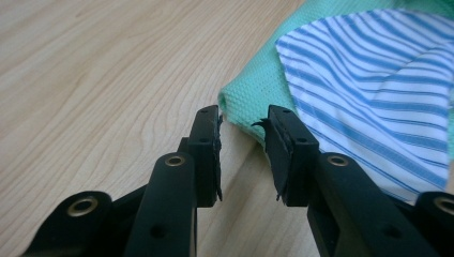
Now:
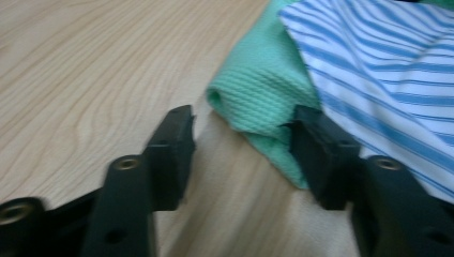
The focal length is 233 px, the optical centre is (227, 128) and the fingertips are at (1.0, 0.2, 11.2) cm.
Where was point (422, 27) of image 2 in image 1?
[422, 39]
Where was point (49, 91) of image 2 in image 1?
[119, 106]
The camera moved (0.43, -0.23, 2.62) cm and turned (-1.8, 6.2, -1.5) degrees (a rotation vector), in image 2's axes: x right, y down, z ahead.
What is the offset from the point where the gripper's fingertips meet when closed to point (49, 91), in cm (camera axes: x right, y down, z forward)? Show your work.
Match in image 1: (119, 106)
Lens distortion: small
Corrected for the turn = (119, 106) rotated by (1.8, -6.2, 1.5) degrees = (87, 94)
Parallax in x = 87 - 49 = 38 px
Pixels from centre = 87 - 227 = -140 px
Depth = (focal length · move right - pixels from centre · move ahead) / parallax = (233 · 0.43 - (-140) · 2.62) / 38 = (100.19 - (-366.8)) / 38 = 466.99 / 38 = 12.3 cm
Right of the camera = (x - centre x) · depth / focal length = (49 - 227) · 12.3 / 233 = -9.4 cm
Down from the camera = (y - centre y) · depth / focal length = (91 - 128) · 12.3 / 233 = -2.0 cm
From the fingertips = (right, down, depth) - fingertips = (-9.4, -2.0, 12.3) - (1.0, 0.2, 11.2) = (-10.4, -2.2, 1.1) cm
Is that point where the fingertips would close? no
